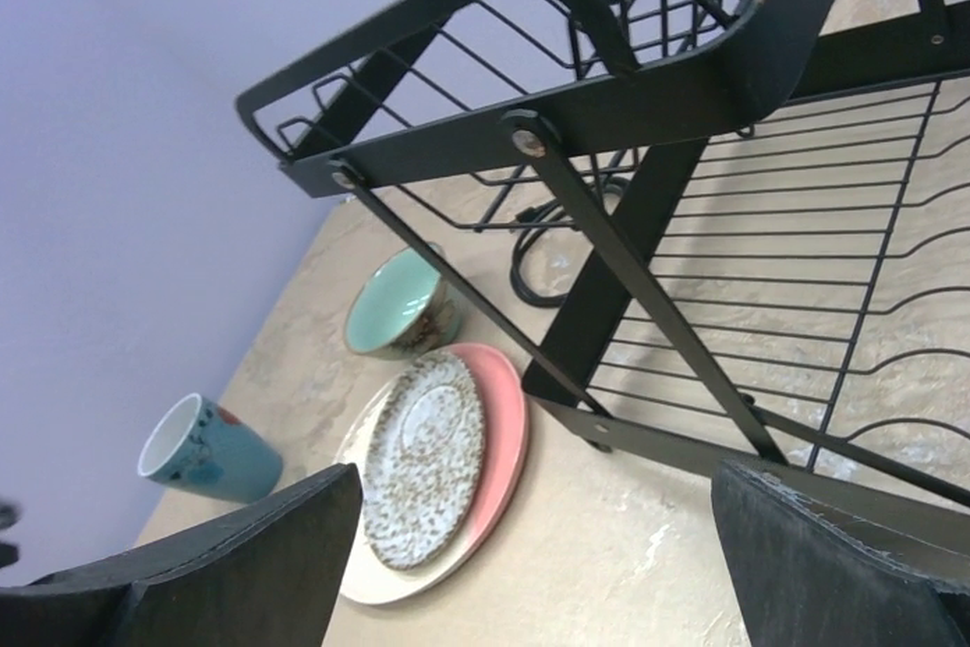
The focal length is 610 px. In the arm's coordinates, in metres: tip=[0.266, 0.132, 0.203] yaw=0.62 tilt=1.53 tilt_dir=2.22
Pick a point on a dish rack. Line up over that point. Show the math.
Dish rack: pixel (793, 225)
Spot straight below the gripper: below the picture
Error right in the picture ≈ 0.077 m
Error up in the picture ≈ 0.230 m
Picture right, in the arm's axes = (cos(yaw), sin(yaw)) = (cos(0.62), sin(0.62)) = (0.814, 0.581)
Picture up, in the arm's axes = (-sin(yaw), cos(yaw)) = (-0.581, 0.814)
Move = error right * picture right + error up * picture up = 0.077 * (0.814, 0.581) + 0.230 * (-0.581, 0.814) = (-0.071, 0.232) m
Goal = tip + move = (0.266, 0.132) + (-0.071, 0.232) = (0.195, 0.364) m
Length of the move = sqrt((-0.071)^2 + 0.232^2) = 0.243 m
Lined up before moving (within 0.02 m)? 0.243 >= 0.02, so no
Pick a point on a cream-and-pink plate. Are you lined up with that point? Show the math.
Cream-and-pink plate: pixel (375, 584)
Spot straight below the gripper: below the picture
Error right in the picture ≈ -0.265 m
Error up in the picture ≈ 0.088 m
Picture right, in the arm's axes = (cos(yaw), sin(yaw)) = (cos(0.62), sin(0.62)) = (0.814, 0.581)
Picture up, in the arm's axes = (-sin(yaw), cos(yaw)) = (-0.581, 0.814)
Move = error right * picture right + error up * picture up = -0.265 * (0.814, 0.581) + 0.088 * (-0.581, 0.814) = (-0.267, -0.082) m
Goal = tip + move = (0.266, 0.132) + (-0.267, -0.082) = (-0.001, 0.050) m
Length of the move = sqrt((-0.267)^2 + (-0.082)^2) = 0.279 m
Lined up (within 0.02 m)? 0.279 >= 0.02, so no
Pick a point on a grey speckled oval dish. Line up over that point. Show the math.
Grey speckled oval dish: pixel (424, 458)
Spot straight below the gripper: below the picture
Error right in the picture ≈ -0.225 m
Error up in the picture ≈ 0.172 m
Picture right, in the arm's axes = (cos(yaw), sin(yaw)) = (cos(0.62), sin(0.62)) = (0.814, 0.581)
Picture up, in the arm's axes = (-sin(yaw), cos(yaw)) = (-0.581, 0.814)
Move = error right * picture right + error up * picture up = -0.225 * (0.814, 0.581) + 0.172 * (-0.581, 0.814) = (-0.283, 0.009) m
Goal = tip + move = (0.266, 0.132) + (-0.283, 0.009) = (-0.017, 0.141) m
Length of the move = sqrt((-0.283)^2 + 0.009^2) = 0.283 m
Lined up before moving (within 0.02 m)? 0.283 >= 0.02, so no
